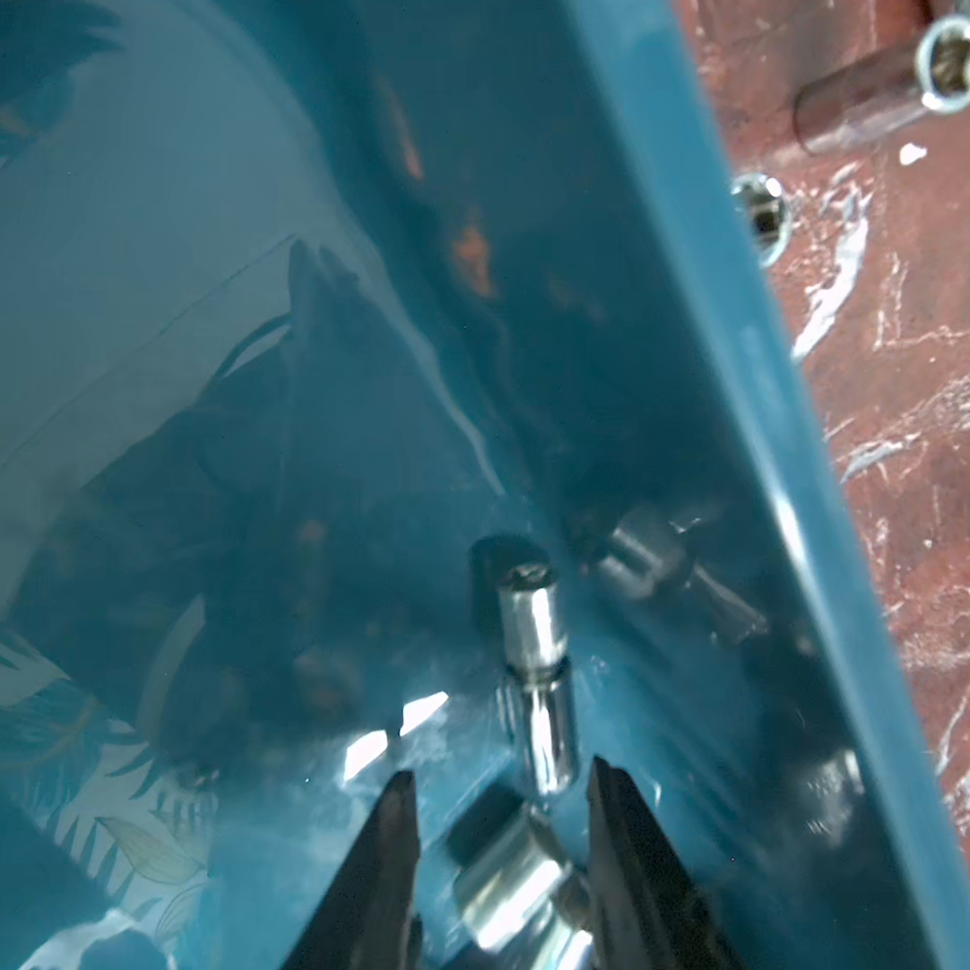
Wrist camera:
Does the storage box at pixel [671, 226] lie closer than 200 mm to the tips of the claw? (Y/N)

Y

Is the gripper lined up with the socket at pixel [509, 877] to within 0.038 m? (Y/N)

Y

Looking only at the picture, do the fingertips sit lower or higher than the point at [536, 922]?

higher

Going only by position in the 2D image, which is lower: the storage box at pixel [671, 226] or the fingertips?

the fingertips

